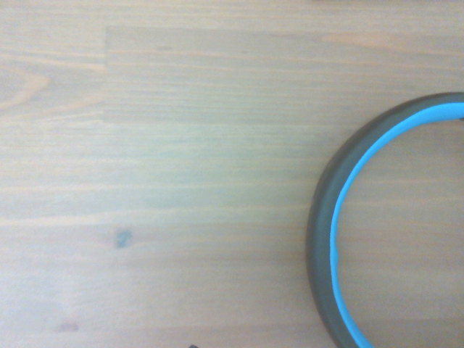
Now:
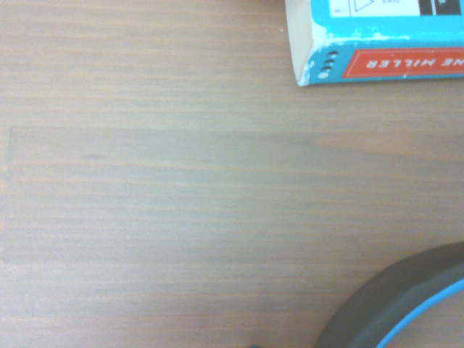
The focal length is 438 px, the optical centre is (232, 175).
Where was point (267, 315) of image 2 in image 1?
[288, 159]
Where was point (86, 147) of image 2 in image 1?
[159, 41]
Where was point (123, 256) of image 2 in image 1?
[187, 118]
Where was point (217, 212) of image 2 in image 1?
[252, 89]
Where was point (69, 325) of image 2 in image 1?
[152, 163]
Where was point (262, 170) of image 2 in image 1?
[284, 59]
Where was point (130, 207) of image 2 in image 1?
[191, 84]
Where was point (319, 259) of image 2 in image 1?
[323, 122]
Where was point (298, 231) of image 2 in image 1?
[309, 103]
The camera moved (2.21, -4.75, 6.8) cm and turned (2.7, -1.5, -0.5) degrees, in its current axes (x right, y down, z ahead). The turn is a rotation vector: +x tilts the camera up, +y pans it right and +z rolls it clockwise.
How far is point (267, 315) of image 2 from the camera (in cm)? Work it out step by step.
Same point in image 1: (288, 159)
Lens distortion: small
Without the rotation = (288, 159) rotated by (-2.7, 1.5, 0.5) degrees = (300, 180)
Shift in y = 180 − 315 = -135 px
Pixels from centre = 180 − 175 = 5 px
Depth = (focal length × move down − pixels from centre × move ahead) ÷ shift = (438 × (-4.75) − 5 × 6.8) ÷ (-135) = (-2080.5 − 34) ÷ (-135) = -2114.5 ÷ (-135) = 15.7 cm
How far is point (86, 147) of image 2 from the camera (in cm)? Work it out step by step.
Same point in image 1: (159, 41)
Lens distortion: small
Without the rotation = (159, 41) rotated by (-2.7, 1.5, 0.5) degrees = (173, 63)
Shift in x = 173 − 86 = 87 px
Pixels from centre = 173 − 232 = -59 px
Depth = (focal length × move right − pixels from centre × move ahead) ÷ shift = (438 × 2.21 − (-59) × 6.8) ÷ 87 = (967.98 − (-401.2)) ÷ 87 = 1369.18 ÷ 87 = 15.7 cm
